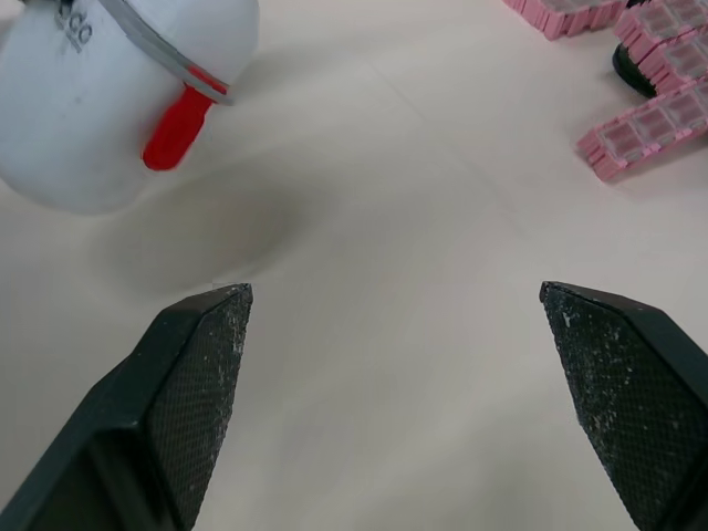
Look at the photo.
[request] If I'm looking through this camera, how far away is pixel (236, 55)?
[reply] 146 millimeters
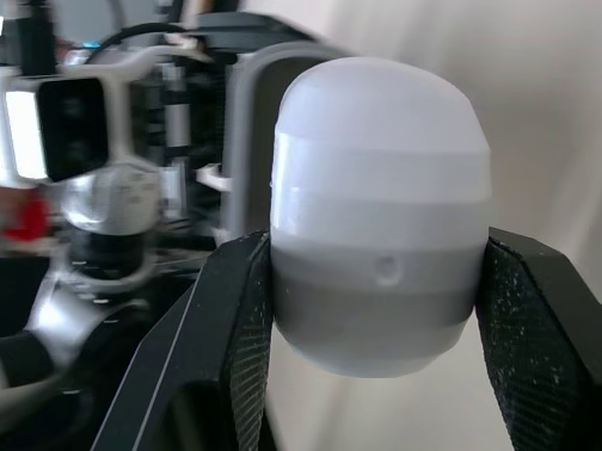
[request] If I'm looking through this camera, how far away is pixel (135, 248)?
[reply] 334 millimeters
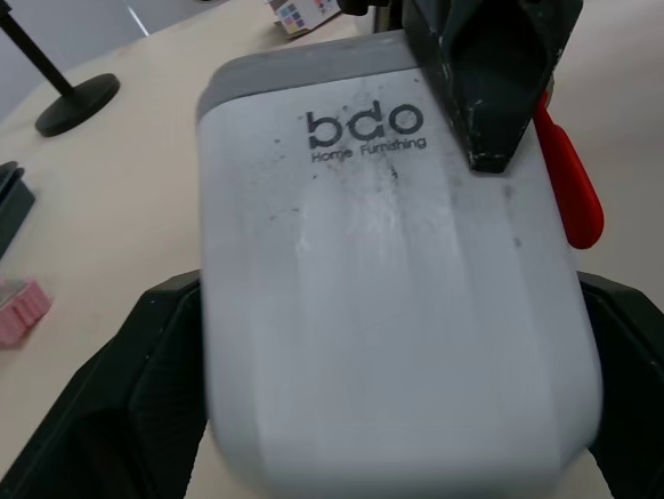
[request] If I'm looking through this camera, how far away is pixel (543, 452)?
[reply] 60 millimeters
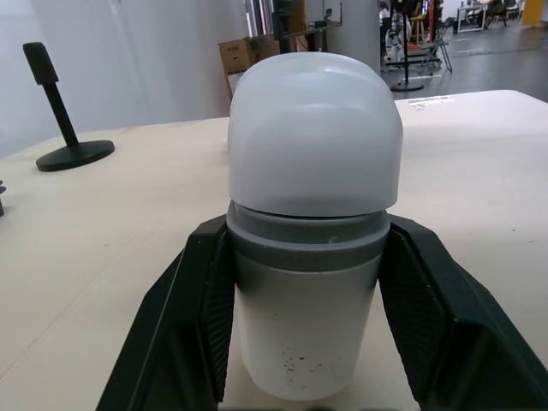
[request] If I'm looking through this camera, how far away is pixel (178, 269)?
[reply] 70 millimeters
